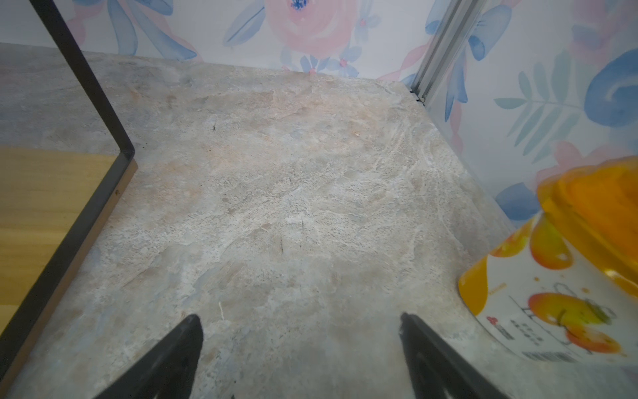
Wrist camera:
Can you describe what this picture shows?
A mottled grey surface with a container printed with fruit on the right, part of a wooden item with a dark frame on the left, and flower-patterned panels behind.
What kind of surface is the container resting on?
It is resting on a mottled grey, stone-like surface.
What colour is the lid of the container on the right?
The lid is yellow-orange.
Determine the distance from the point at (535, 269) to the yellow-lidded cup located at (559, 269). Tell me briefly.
I'd say 0.011 meters.
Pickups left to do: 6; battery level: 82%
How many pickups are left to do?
6 pickups
